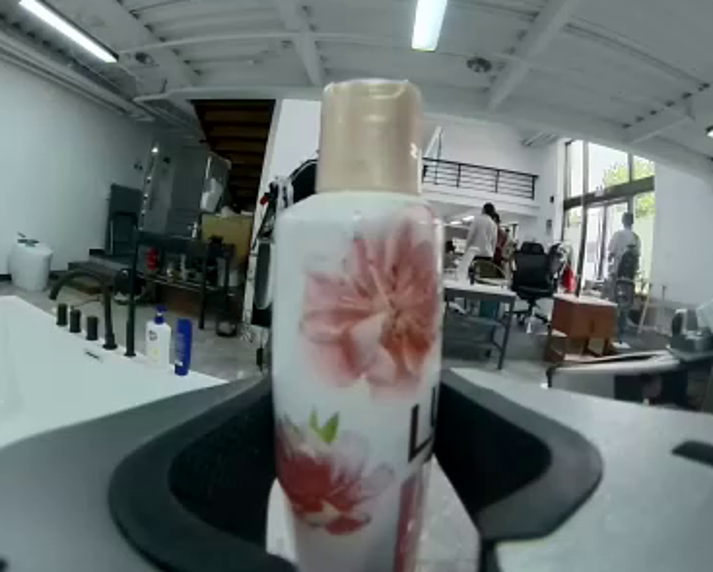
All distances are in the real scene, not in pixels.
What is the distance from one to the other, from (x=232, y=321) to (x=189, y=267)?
87.3 centimetres

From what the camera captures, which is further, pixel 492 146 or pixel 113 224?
pixel 492 146

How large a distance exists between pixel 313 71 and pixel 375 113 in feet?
10.845

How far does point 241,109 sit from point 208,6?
1860 mm

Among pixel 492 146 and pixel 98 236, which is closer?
pixel 98 236

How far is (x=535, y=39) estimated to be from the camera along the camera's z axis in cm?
154.5

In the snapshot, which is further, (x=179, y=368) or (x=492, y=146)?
(x=492, y=146)

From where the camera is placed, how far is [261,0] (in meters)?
1.649

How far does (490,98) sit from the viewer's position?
8.502ft

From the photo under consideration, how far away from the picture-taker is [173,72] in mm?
2552

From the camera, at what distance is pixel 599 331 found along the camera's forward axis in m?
2.737

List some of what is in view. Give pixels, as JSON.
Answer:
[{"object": "white bottle", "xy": [358, 382]}]

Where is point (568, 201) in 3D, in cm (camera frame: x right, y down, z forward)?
(534.8, -196.2, 618.6)

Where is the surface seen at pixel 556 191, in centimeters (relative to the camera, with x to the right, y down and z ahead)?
(475.8, -209.0, 586.6)

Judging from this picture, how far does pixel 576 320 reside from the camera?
2.748m

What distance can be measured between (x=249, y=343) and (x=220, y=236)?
125.7 cm

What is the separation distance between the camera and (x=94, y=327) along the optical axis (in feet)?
2.948

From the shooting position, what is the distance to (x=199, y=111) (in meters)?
3.494
